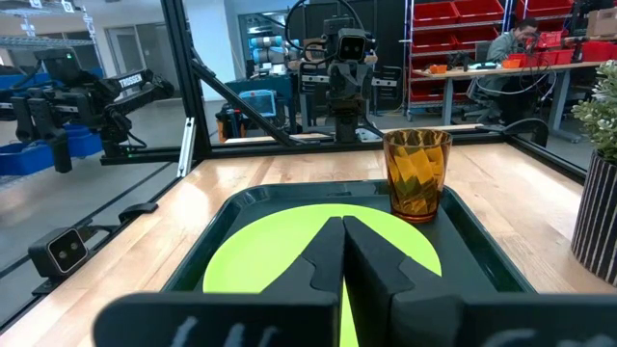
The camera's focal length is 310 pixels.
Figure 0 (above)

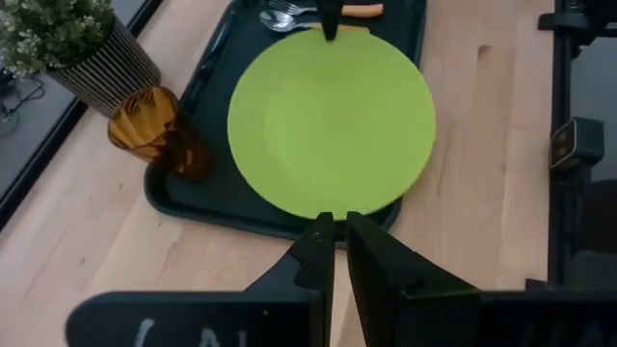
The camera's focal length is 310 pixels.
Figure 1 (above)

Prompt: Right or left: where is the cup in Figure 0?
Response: right

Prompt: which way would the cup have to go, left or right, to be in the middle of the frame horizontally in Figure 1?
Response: right

